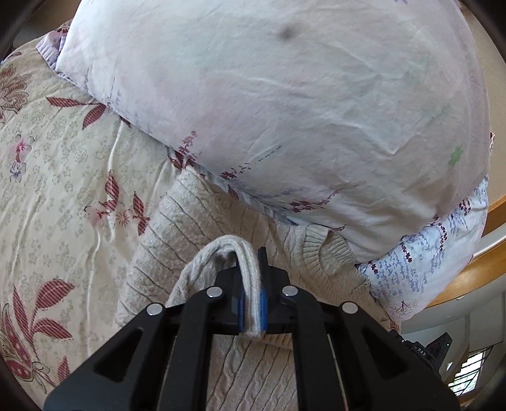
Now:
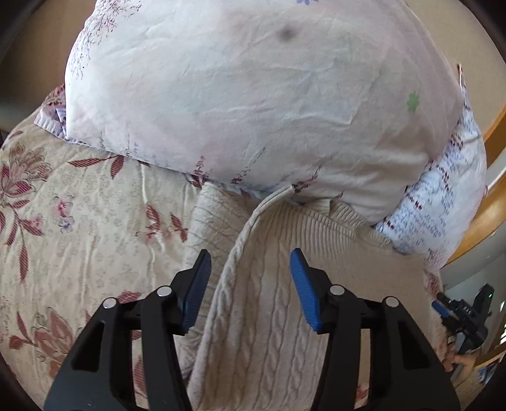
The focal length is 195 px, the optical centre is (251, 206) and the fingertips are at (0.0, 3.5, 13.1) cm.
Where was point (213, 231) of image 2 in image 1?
[179, 234]
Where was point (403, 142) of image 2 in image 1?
[428, 193]
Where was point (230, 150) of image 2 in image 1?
[233, 135]
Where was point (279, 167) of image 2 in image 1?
[288, 177]
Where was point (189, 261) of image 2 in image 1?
[138, 266]
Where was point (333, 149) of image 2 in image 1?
[362, 177]
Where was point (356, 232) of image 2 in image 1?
[341, 268]
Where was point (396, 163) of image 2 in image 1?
[412, 213]
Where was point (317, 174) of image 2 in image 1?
[329, 199]
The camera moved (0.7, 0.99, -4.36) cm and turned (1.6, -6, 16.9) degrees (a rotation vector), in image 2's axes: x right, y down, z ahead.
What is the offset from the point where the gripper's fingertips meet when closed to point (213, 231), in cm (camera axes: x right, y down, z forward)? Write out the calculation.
In image 1: (179, 234)
Lens distortion: too large to triangulate
Depth by eye ≈ 15.7 cm
Right of the camera = (x − centre x) × depth / focal length = (213 − 251) × 15.7 / 195 = -3.1 cm
Down from the camera = (y − centre y) × depth / focal length = (231 − 206) × 15.7 / 195 = 2.0 cm
Offset = (right, down, depth) − fingertips = (-3.1, 2.0, 15.7) − (0.0, 3.5, 13.1) = (-3.1, -1.5, 2.6) cm
Between the fingers? no
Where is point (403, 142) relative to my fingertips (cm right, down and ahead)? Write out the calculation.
In image 1: (428, 193)
Lens distortion: too large to triangulate
Depth by eye ≈ 15.4 cm
Right of the camera ≈ 16.4 cm
Down from the camera ≈ -6.9 cm
Offset = (right, down, depth) − fingertips = (16.4, -6.9, 15.4) − (0.0, 3.5, 13.1) = (16.4, -10.4, 2.3) cm
Between the fingers? no
